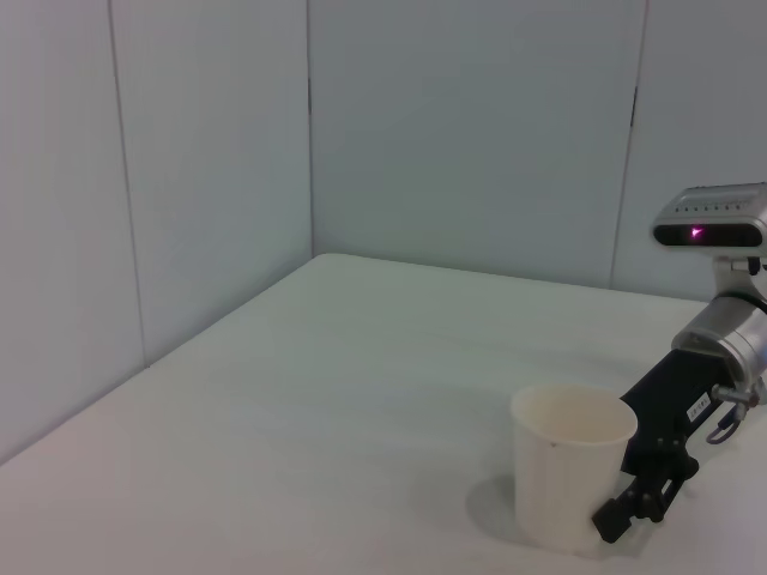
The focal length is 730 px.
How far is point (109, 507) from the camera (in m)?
0.47
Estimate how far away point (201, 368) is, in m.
0.66
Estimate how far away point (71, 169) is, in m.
0.56
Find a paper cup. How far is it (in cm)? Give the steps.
Location: (574, 479)
Edges: (513, 467), (620, 467)
Size in the image = 620 - 513 = 107 px
Physical size: about 6.5 cm
Depth = focal length * physical size / size in the image = 730 * 6.5 / 107 = 44.3 cm
